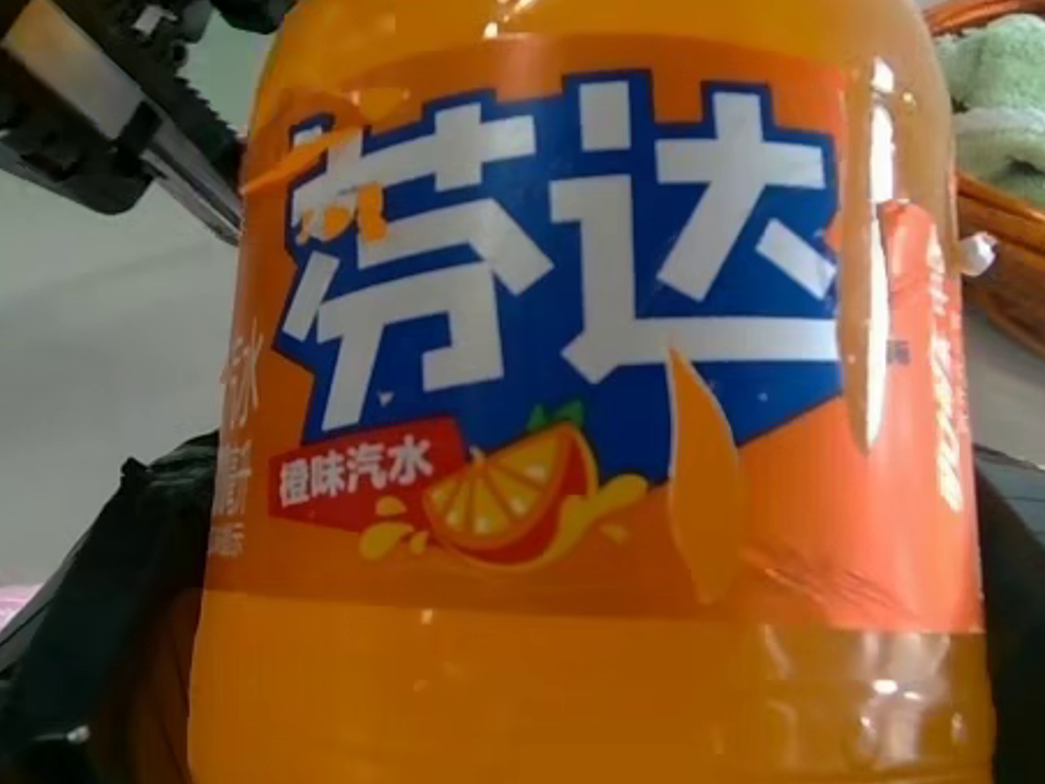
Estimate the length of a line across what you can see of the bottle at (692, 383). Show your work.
Physical size: about 5.3 cm
Endpoints: (227, 383), (962, 383)
Apparent size = 962 - 227 = 735 px
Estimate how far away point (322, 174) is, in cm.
6.4
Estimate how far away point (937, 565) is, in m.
0.060
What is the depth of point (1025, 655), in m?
0.064
